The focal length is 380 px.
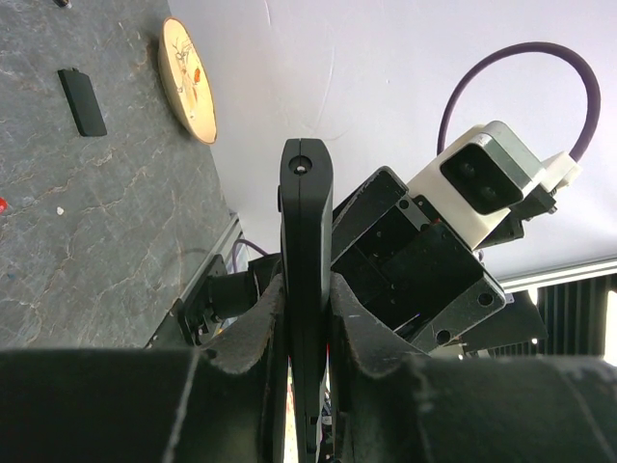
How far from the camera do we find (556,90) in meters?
0.735

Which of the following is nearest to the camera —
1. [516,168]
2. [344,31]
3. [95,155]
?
[516,168]

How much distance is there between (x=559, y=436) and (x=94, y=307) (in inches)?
13.55

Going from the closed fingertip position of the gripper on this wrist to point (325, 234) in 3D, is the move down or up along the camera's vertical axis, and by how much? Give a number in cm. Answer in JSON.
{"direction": "up", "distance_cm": 1.9}

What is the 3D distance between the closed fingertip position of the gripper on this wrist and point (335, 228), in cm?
7.2

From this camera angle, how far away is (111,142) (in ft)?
1.251

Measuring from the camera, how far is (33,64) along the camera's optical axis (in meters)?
0.292

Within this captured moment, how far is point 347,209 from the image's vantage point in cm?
21.9

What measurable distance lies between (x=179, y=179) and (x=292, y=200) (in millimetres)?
495

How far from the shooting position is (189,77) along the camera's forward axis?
0.647 metres

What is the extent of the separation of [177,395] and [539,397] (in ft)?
0.105

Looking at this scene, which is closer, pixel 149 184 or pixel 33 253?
pixel 33 253

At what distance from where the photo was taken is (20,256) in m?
0.244

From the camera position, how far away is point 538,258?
0.868m

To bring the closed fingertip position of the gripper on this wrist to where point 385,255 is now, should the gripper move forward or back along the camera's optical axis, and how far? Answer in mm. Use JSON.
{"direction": "forward", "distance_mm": 92}

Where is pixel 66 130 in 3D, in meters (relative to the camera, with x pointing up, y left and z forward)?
(0.085, 0.209, 0.314)

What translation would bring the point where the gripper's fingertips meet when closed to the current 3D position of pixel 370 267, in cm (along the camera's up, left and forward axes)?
(-0.3, -3.8, 9.3)

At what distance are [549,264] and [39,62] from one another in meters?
0.981

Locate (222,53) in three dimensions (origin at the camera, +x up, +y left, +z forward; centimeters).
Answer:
(33.5, 17.3, 70.5)

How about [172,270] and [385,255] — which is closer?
[385,255]

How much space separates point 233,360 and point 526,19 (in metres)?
0.859

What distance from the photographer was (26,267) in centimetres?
24.8

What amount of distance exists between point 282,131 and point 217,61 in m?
0.177

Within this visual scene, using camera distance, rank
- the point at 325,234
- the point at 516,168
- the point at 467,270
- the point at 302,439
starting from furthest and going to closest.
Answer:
the point at 467,270, the point at 516,168, the point at 302,439, the point at 325,234

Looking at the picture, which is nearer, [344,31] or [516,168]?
[516,168]

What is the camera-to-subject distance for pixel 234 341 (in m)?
0.081

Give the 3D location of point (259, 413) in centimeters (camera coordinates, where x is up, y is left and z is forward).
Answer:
(-3.0, 0.9, 6.2)
